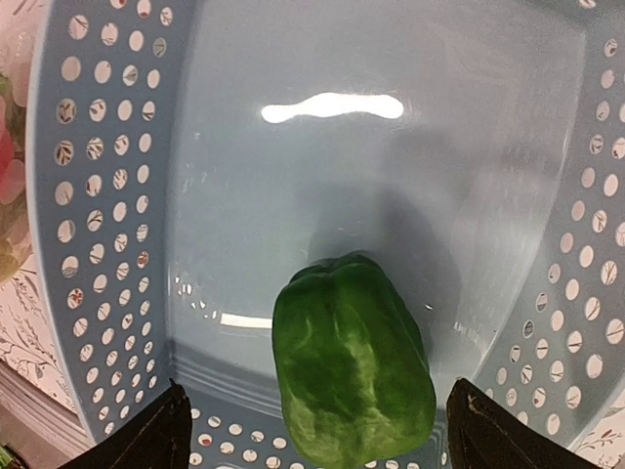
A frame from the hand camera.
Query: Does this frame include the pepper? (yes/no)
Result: Yes.
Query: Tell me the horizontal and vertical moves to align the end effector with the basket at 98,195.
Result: Left 87 millimetres, then up 52 millimetres.
